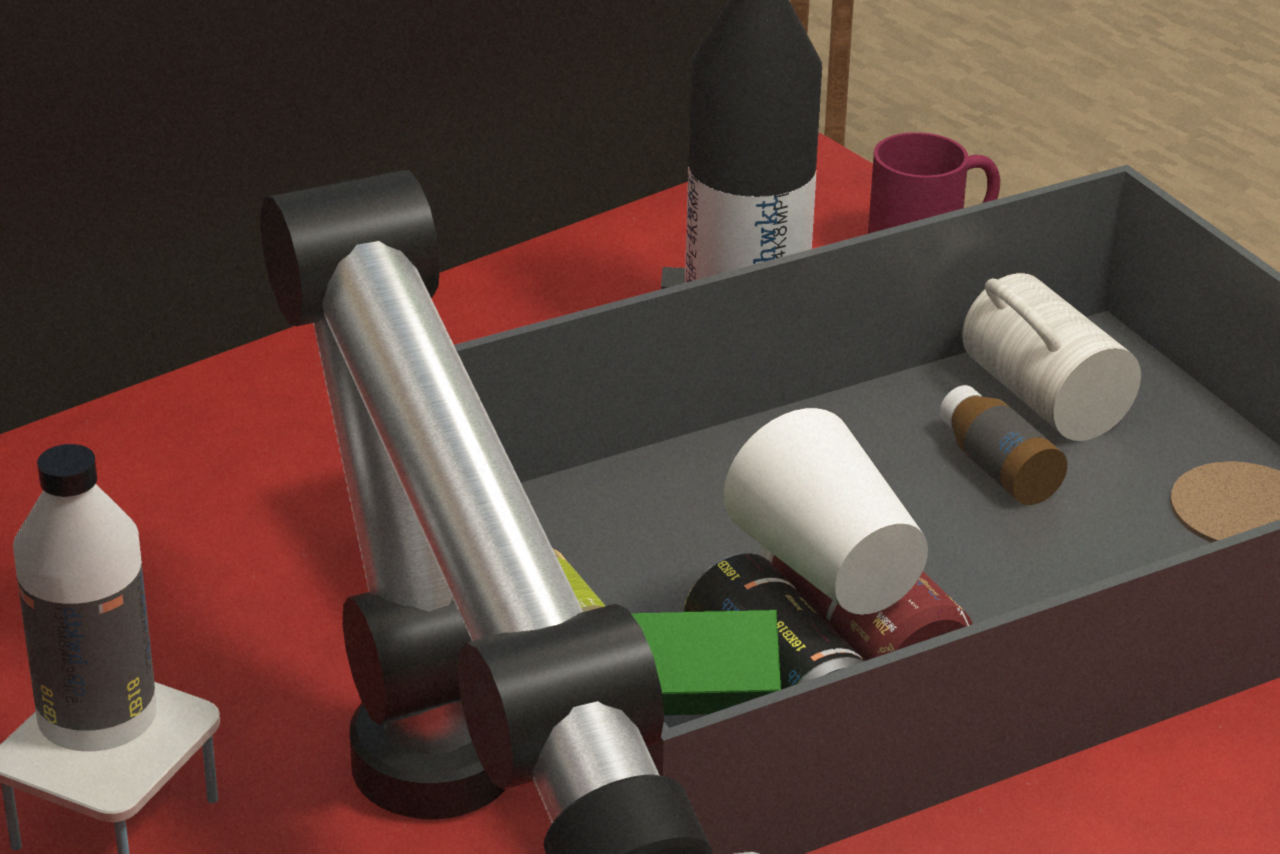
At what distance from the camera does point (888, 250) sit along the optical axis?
1.890m

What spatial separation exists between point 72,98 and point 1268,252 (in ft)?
7.073

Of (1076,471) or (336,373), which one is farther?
(1076,471)

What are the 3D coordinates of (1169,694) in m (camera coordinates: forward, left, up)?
(1.636, -0.315, -0.159)

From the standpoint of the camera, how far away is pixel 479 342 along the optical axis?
5.775ft

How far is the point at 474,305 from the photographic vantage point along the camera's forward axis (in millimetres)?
2026

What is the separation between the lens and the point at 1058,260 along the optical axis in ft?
6.485

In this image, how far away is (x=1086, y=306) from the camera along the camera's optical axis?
2.016 m

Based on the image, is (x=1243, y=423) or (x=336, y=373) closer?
(x=336, y=373)

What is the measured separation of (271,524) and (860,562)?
43.2 cm

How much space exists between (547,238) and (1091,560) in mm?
545

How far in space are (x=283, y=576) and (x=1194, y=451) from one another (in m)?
0.624

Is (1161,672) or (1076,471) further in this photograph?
(1076,471)

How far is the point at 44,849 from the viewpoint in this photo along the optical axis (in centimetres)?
153.8

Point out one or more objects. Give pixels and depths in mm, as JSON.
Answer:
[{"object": "mug", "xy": [1051, 356], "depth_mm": 1861}]

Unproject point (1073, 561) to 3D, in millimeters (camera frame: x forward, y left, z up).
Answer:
(1772, -279, -87)

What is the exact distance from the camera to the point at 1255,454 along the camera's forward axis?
187.7 cm

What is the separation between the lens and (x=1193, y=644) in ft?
5.323
